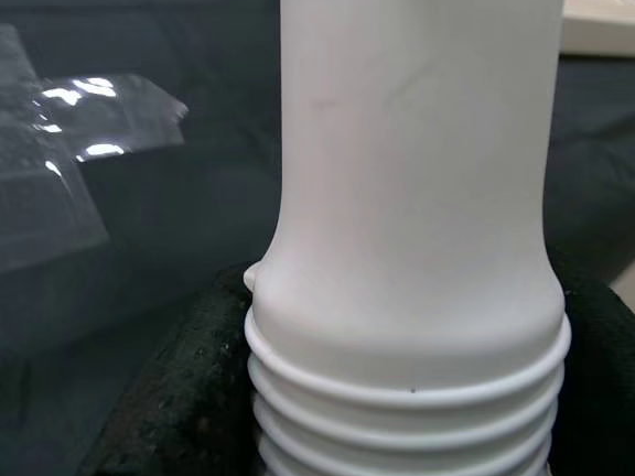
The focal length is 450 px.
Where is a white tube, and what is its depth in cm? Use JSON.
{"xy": [408, 327], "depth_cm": 5.5}
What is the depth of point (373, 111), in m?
0.054
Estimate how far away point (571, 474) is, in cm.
6.4
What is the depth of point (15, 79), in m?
0.190
